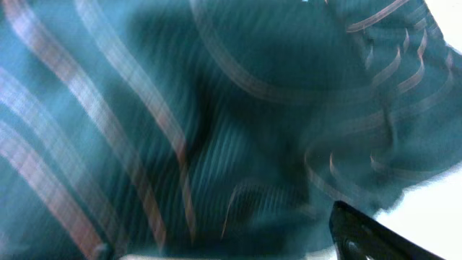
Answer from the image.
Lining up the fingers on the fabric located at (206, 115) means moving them 11 millimeters left and 31 millimeters up.
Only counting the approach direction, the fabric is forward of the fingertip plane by 28 millimeters.
